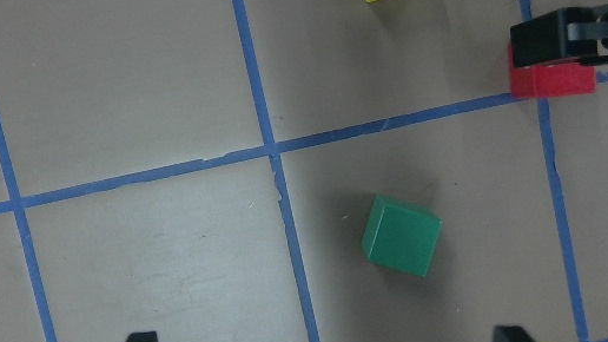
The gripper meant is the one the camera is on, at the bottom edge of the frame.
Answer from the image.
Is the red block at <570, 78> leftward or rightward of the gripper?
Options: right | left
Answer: right
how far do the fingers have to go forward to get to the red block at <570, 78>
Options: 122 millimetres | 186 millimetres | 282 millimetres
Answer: 282 millimetres
